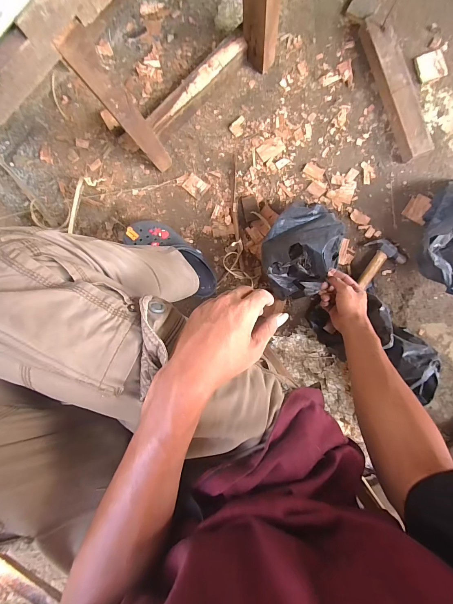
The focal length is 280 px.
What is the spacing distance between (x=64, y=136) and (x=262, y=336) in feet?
2.601

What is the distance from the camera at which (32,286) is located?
10.69 inches

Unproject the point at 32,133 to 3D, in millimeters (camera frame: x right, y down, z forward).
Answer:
(-516, -449, 748)

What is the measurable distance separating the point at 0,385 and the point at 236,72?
77.2 cm

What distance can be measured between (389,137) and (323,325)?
458 mm

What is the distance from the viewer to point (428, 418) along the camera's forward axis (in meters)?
0.345

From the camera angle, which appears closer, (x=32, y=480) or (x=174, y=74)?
(x=32, y=480)

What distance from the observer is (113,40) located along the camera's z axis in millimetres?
700

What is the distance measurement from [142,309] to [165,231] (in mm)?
420

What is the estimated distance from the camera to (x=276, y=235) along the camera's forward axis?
1.973 ft

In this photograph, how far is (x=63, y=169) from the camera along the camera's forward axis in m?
0.741

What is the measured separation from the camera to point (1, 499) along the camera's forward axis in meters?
0.278

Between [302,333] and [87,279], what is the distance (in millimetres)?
518

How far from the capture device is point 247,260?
0.710m

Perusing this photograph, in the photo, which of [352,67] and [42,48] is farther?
[352,67]

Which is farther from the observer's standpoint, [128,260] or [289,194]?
[289,194]

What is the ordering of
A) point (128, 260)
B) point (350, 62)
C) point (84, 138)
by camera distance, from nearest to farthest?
point (128, 260) < point (350, 62) < point (84, 138)

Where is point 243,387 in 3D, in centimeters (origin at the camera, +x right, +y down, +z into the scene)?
(2.0, 9.7, 31.9)

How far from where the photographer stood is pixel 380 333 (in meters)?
0.548

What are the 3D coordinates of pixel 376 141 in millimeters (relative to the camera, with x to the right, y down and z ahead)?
(348, -372, 650)

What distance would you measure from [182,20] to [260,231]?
0.554 m

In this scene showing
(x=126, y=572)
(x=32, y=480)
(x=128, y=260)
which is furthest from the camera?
(x=128, y=260)

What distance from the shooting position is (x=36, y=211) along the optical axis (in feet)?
2.441
